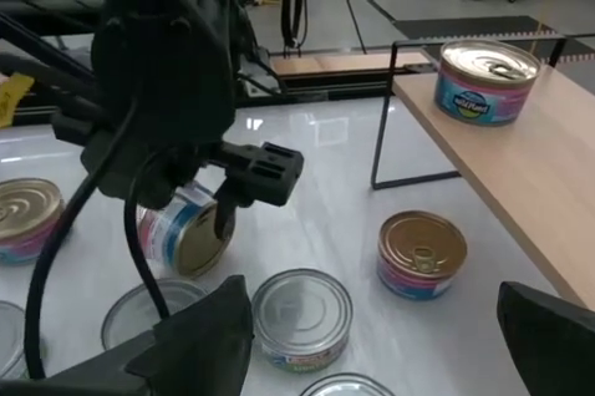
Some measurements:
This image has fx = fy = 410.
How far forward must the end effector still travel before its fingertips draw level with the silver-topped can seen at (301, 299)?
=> 210 mm
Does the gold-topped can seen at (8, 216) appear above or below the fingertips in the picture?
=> above
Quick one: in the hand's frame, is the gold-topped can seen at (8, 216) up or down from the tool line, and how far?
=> 69 mm down
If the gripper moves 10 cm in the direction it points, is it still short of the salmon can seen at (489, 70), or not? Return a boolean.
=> true
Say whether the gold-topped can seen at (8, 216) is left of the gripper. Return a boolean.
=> true
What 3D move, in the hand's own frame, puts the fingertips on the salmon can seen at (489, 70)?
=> 109 mm to the right, 60 mm up, 262 mm forward
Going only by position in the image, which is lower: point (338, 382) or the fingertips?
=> point (338, 382)
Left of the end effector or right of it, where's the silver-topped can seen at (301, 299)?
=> left
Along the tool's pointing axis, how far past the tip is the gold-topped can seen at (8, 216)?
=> 266 mm
